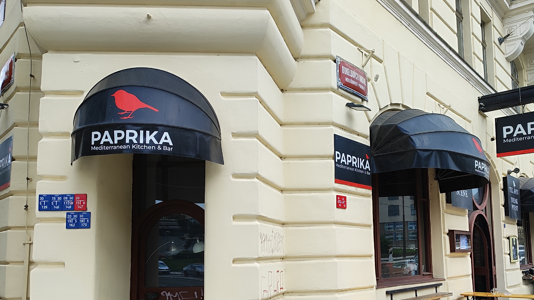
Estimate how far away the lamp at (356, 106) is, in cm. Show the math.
Opposite edges: (345, 103), (371, 110)
Physical span ≈ 32.8 cm
Apparent span = sqrt((371 - 345)^2 + (110 - 103)^2) = 27 px
Focal length ≈ 460 px
Depth = focal length * physical span / apparent span = 460 * 32.8 / 27 = 558.8 cm
